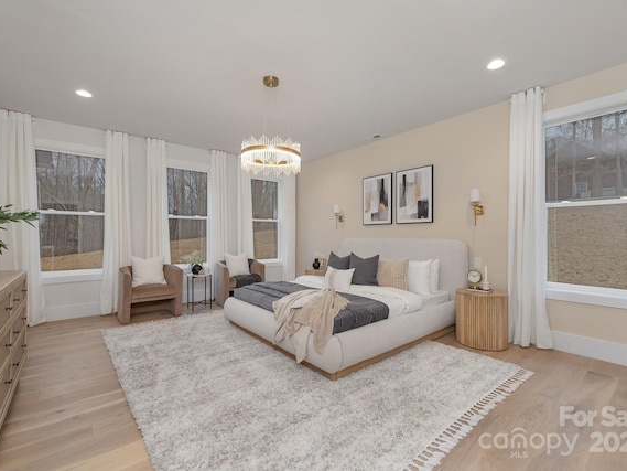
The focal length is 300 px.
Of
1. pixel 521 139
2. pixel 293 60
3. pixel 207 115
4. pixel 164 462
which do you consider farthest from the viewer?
pixel 207 115

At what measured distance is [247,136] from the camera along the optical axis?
5.00 meters

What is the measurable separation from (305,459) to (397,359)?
1605 millimetres

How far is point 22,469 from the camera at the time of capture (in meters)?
1.66

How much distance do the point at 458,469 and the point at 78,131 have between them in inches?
241

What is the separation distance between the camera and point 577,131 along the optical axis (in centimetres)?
326

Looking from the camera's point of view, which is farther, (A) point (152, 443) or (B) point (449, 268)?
(B) point (449, 268)

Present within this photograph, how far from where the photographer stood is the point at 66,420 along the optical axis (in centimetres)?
210

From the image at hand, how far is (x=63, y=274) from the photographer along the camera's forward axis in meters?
4.71

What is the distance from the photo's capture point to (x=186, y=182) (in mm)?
5760

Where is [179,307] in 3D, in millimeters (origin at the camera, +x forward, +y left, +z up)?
(4721, 2089, -1115)

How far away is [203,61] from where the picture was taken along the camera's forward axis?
2.87 m

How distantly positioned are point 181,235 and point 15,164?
2.38m

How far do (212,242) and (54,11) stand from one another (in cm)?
396

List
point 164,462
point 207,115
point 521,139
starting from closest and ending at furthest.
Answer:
point 164,462 → point 521,139 → point 207,115

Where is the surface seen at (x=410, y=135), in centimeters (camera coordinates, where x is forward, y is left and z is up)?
(469, -153, 158)

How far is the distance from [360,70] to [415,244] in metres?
2.52

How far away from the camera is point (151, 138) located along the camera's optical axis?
5.20 metres

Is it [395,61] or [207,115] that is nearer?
[395,61]

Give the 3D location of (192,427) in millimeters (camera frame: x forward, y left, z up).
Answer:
(1965, 785, -1244)

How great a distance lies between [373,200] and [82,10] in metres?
4.18

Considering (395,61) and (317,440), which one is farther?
(395,61)

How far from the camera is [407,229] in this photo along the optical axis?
4750mm
